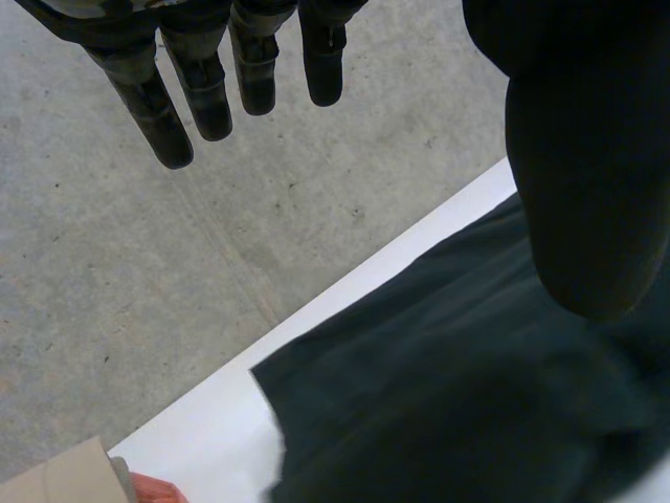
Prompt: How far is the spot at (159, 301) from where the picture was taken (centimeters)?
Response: Approximately 55.7 centimeters.

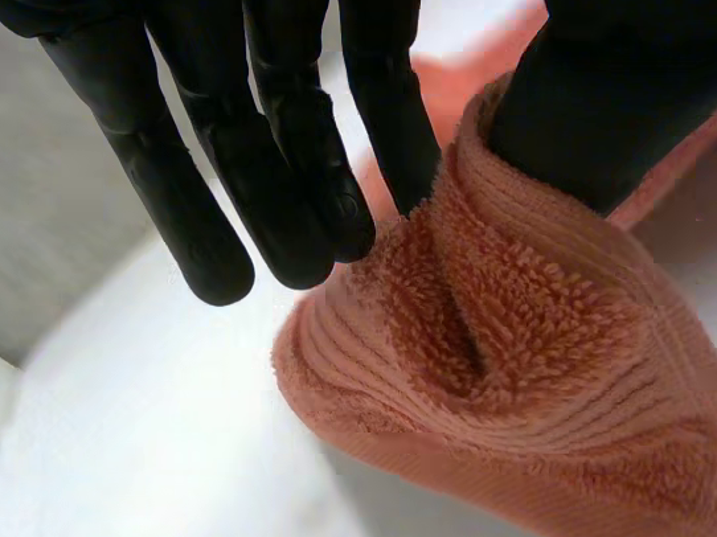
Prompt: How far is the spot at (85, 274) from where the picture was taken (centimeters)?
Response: Approximately 69.0 centimeters.

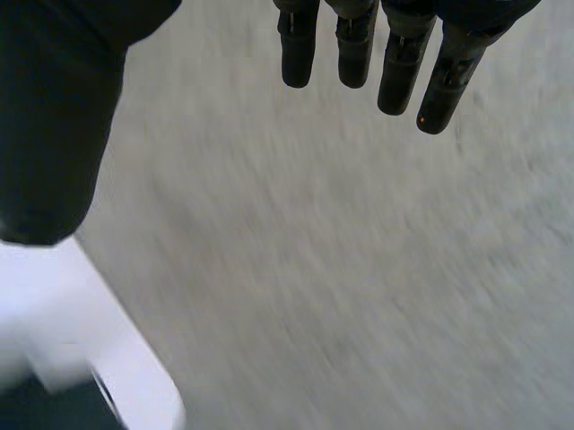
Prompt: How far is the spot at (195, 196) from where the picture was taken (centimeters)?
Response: Approximately 55.4 centimeters.

